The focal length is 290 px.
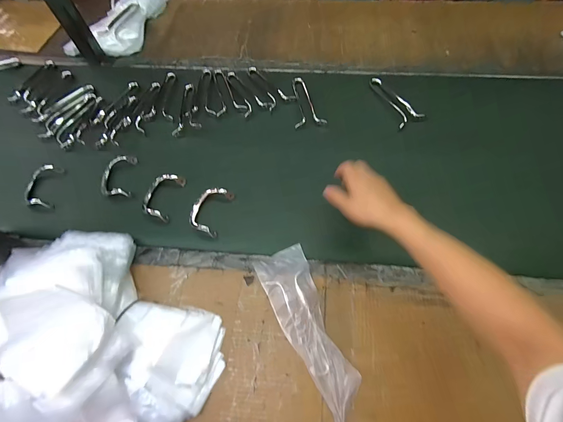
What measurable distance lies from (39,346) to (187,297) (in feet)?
0.651

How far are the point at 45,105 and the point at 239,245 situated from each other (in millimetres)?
584

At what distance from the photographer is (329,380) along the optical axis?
41.9 centimetres

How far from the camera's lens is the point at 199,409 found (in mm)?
418

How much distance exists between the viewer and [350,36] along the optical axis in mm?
799

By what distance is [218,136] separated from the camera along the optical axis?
0.662 metres

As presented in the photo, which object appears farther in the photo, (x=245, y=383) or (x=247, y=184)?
(x=247, y=184)

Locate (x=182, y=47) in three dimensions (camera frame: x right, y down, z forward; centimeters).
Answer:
(-27.5, -45.5, 79.9)

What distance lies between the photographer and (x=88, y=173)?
610mm

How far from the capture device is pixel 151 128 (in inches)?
26.12

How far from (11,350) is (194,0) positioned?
98.3 cm

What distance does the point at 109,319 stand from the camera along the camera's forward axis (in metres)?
0.392

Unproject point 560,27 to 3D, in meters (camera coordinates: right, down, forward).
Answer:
(0.760, -0.501, 0.782)

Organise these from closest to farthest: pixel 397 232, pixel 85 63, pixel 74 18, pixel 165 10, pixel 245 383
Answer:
pixel 397 232, pixel 245 383, pixel 74 18, pixel 85 63, pixel 165 10

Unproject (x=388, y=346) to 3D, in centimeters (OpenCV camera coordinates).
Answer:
(16.7, 21.2, 45.1)

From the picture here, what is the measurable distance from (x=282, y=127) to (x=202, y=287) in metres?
0.415

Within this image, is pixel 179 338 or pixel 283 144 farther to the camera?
pixel 283 144

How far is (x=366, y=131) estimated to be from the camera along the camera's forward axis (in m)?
0.690

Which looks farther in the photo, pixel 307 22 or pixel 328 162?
pixel 307 22

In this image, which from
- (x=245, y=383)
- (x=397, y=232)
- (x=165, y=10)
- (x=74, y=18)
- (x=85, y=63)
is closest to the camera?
(x=397, y=232)

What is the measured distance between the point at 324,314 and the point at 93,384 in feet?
1.107

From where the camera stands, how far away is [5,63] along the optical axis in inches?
31.82

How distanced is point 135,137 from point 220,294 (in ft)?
1.358
